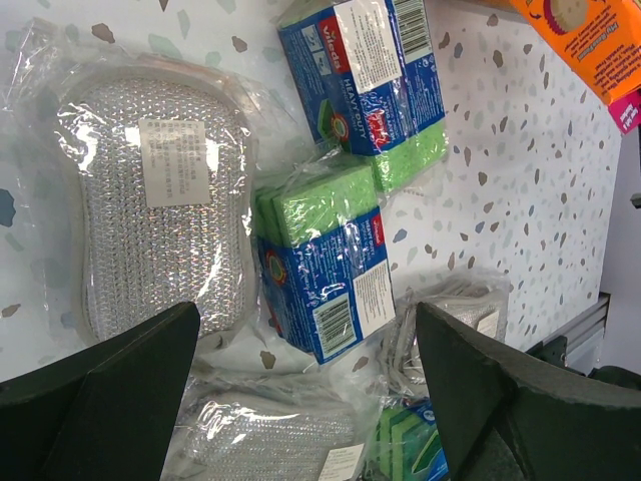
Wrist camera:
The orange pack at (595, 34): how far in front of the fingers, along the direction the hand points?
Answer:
That'd be 16.1 cm.
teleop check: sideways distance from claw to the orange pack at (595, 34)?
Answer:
Close to 16.7 cm to the right.
